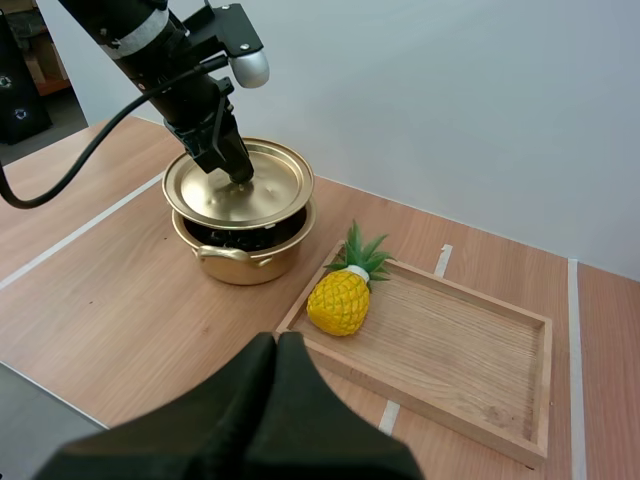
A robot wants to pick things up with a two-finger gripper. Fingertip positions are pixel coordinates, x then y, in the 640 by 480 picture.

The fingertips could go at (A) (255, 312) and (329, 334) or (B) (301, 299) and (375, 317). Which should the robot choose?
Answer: B

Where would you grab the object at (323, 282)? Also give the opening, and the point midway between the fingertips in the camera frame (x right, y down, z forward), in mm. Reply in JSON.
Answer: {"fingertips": [[315, 268], [375, 295]], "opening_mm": 75, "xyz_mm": [25, 42, 432]}

